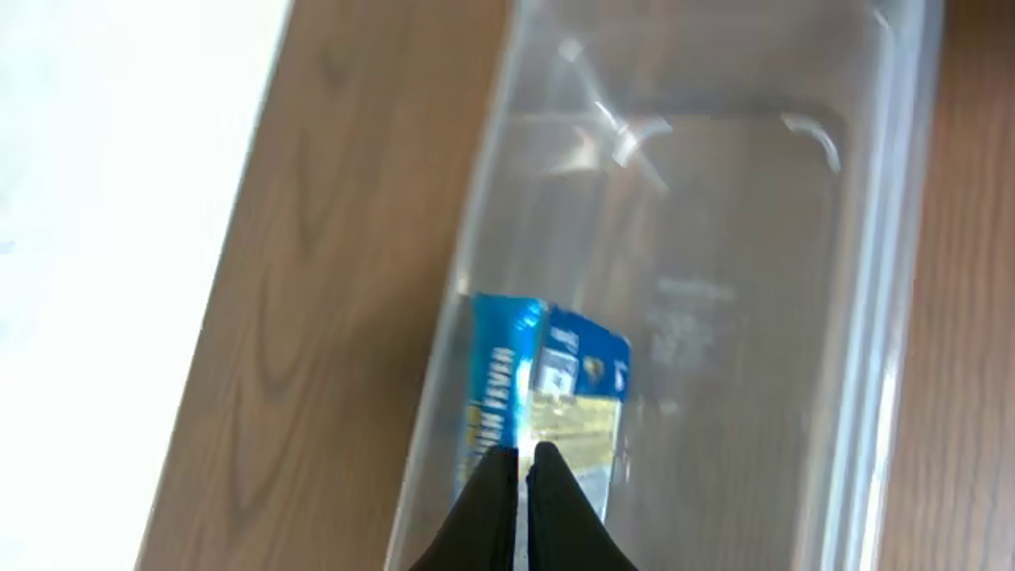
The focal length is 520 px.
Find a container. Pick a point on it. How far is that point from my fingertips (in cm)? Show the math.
Where the fingertips would meet: at (506, 468), depth: about 9.5 cm
Container: at (700, 176), depth: about 25.3 cm
Forward = object depth - fingertip depth = 25.3 - 9.5 = 15.8 cm
Right of the fingertips: about 9.4 cm
Down from the fingertips: about -8.8 cm
Total distance = sqrt(forward^2 + right^2 + down^2) = sqrt(15.8^2 + 9.4^2 + (-8.8)^2) = 20.4 cm
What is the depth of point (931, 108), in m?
0.214
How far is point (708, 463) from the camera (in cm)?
22.3
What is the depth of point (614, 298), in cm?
25.9
